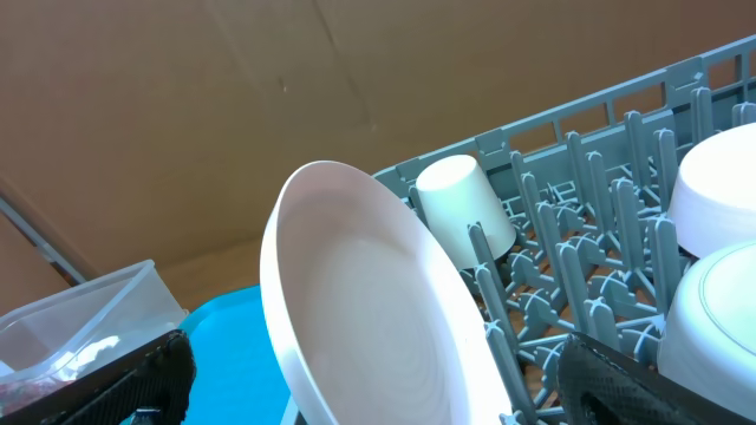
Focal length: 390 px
Query: Tell me which way, left or right, the TCP should go for the white cup seen at 461,201.
Result: Right
Query: Suppose you drive the end effector forward by 4 cm. Would you still come up short of the bowl seen at 373,319?
Result: Yes
Query: Camera-to-white cup seen at 461,201 range, in centimetres? No need to be exact.
Result: 32 cm
